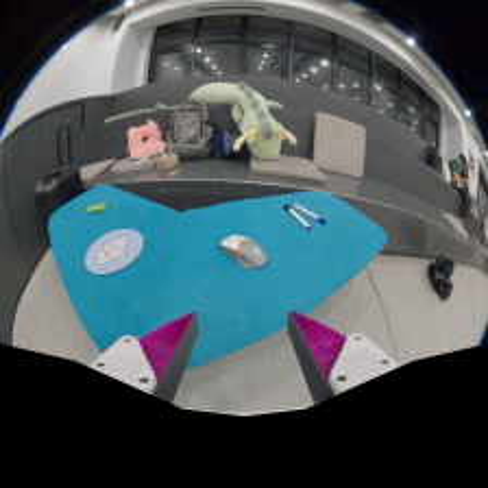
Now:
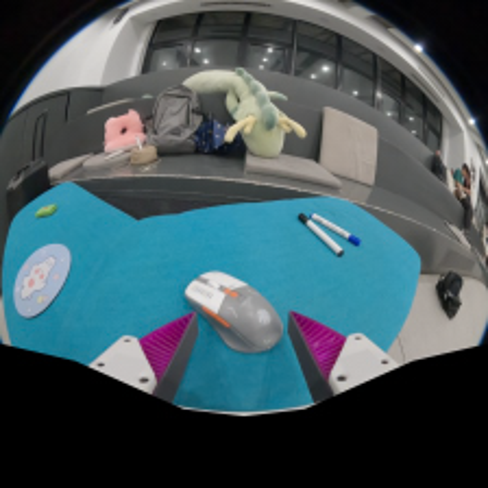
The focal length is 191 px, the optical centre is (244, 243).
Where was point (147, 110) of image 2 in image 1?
[165, 121]
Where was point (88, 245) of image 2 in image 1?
[151, 227]
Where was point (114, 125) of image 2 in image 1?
[135, 134]
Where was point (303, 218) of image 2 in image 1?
[286, 208]
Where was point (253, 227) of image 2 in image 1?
[254, 214]
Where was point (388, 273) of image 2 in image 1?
[345, 242]
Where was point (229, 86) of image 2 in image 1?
[234, 99]
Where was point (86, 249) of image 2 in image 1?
[151, 230]
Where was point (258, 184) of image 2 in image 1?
[259, 184]
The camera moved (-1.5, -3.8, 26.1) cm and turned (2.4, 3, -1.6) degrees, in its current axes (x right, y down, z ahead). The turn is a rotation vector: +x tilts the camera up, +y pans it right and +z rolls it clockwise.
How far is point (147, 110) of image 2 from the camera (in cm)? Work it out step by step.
In image 1: (165, 121)
Lens distortion: too large to triangulate
Depth ≈ 90.1 cm
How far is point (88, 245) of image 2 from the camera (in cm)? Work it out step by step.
In image 1: (151, 227)
Lens distortion: too large to triangulate
Depth ≈ 27.6 cm
